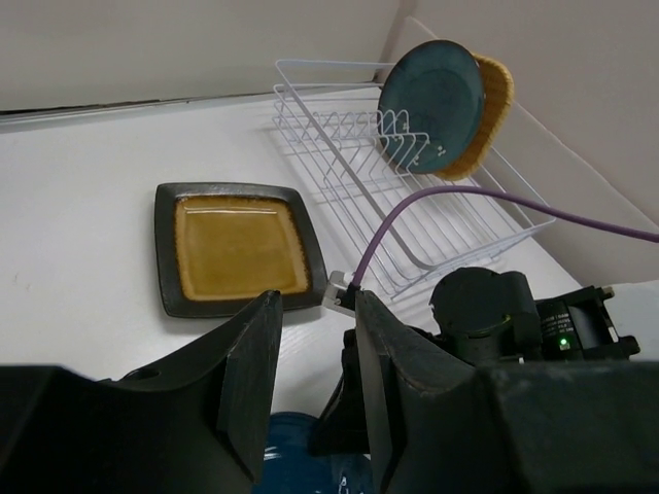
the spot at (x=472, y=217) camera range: 73.0 centimetres
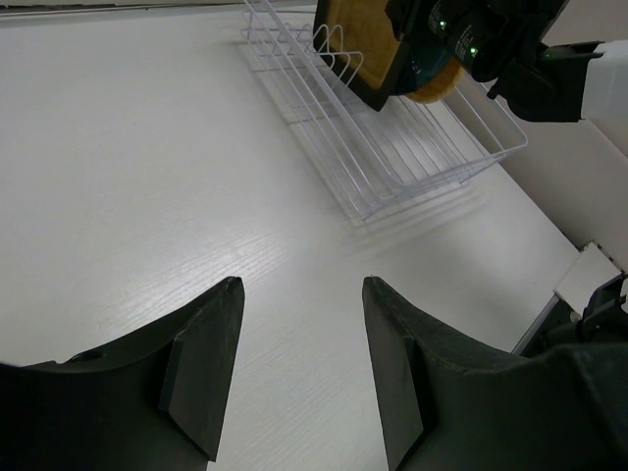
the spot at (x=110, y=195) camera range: 40.7 centimetres
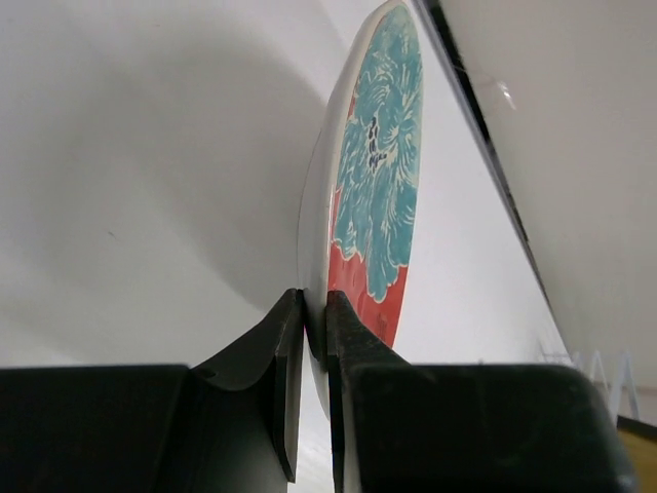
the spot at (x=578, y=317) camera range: 76.5 centimetres
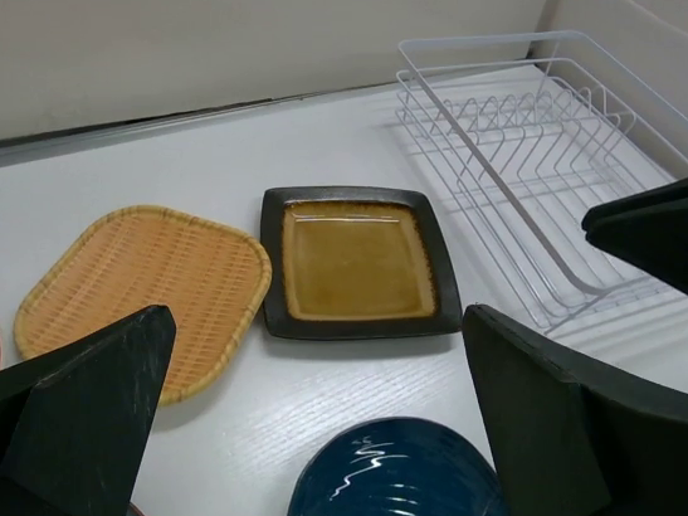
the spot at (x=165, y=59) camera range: 60.3 centimetres
